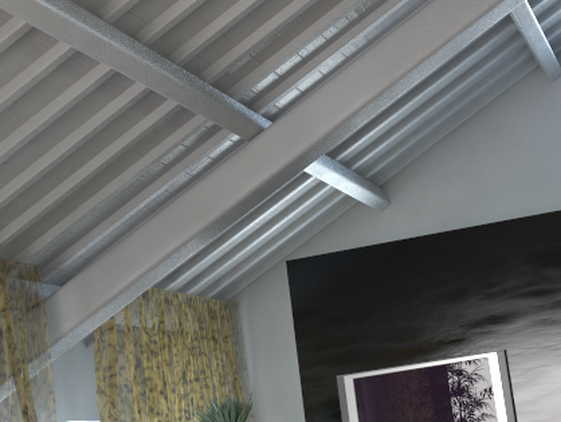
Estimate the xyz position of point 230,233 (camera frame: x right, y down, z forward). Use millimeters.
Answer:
(-417, 187, 10162)

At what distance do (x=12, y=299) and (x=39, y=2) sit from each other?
7.22 metres

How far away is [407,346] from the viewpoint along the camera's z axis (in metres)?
9.16

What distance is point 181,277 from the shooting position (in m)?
10.3

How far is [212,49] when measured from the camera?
7.40 metres

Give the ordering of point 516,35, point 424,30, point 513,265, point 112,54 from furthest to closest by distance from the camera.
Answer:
point 516,35
point 513,265
point 424,30
point 112,54

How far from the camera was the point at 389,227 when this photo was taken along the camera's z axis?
1111 centimetres

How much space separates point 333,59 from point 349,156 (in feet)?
6.27

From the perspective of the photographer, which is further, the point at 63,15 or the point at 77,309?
the point at 77,309

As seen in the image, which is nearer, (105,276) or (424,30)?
(424,30)

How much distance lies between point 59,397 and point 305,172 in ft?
8.90

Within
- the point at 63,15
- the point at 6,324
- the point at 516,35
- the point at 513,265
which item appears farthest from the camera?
the point at 6,324

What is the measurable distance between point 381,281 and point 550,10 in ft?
9.05

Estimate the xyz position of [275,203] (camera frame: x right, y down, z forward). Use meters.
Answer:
(-0.03, -0.06, 10.06)

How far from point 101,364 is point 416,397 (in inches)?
360

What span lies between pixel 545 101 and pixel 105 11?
5.50m

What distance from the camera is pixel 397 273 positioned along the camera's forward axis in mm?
9278

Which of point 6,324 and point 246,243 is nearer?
point 246,243

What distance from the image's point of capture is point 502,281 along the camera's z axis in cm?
897

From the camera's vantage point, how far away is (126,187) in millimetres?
8394

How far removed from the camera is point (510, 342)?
888cm

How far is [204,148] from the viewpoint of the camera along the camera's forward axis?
27.7 feet

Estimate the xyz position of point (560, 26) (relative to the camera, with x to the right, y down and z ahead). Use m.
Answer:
(2.46, -1.63, 10.27)
